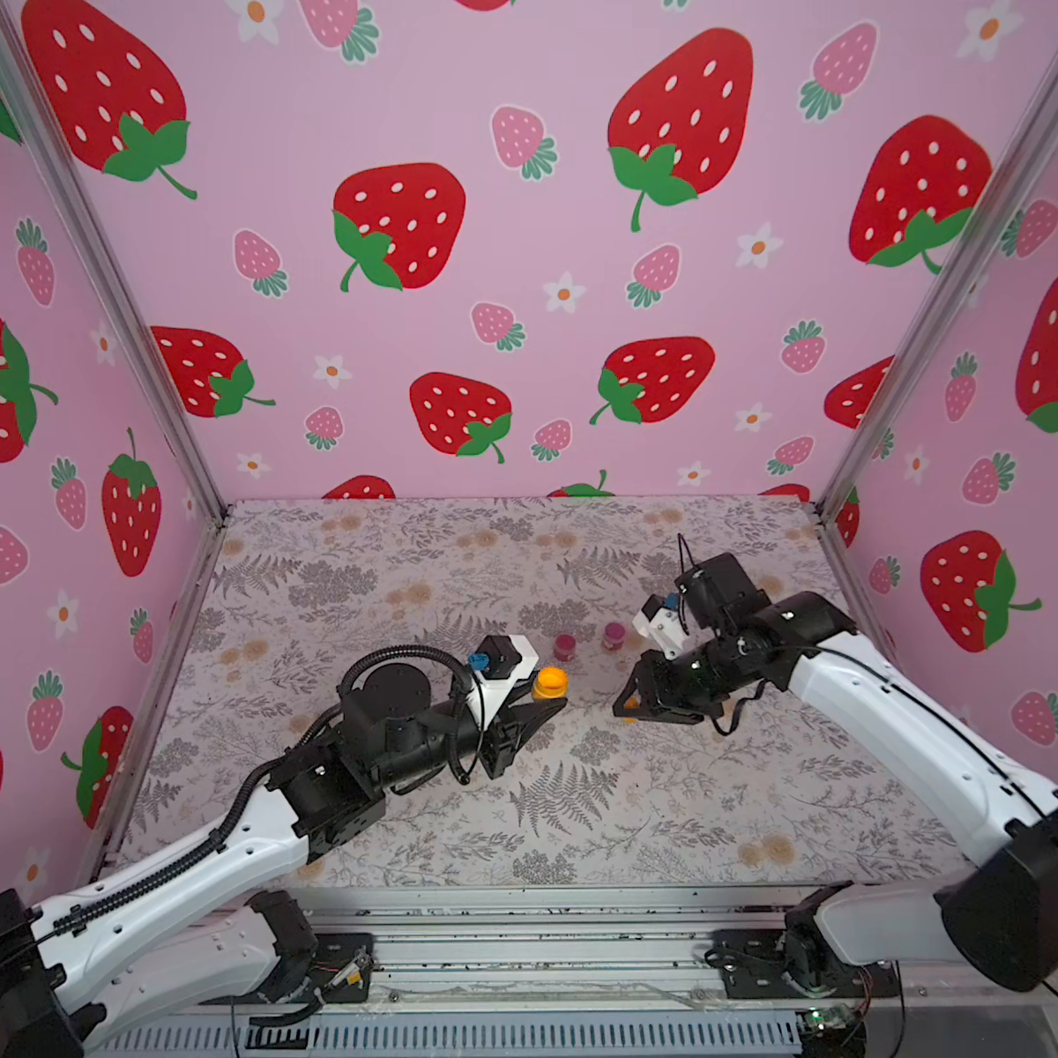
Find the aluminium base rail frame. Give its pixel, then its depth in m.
(625, 975), 0.755 m
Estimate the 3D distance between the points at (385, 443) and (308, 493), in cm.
19.7
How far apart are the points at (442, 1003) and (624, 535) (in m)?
0.789
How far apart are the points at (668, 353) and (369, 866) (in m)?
0.874
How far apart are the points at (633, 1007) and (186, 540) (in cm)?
104.2
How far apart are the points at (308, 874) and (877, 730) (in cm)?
68.1
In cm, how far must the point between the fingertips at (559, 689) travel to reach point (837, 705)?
25.6
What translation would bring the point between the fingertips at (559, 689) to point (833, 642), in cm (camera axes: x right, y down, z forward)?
21.6, -6.4, -12.9
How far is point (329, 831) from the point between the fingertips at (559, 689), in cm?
26.4
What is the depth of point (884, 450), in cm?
110.9
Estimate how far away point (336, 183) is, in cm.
84.9
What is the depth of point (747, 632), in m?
0.572
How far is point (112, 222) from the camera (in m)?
0.861
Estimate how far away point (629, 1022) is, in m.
0.723
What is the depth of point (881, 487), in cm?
114.7
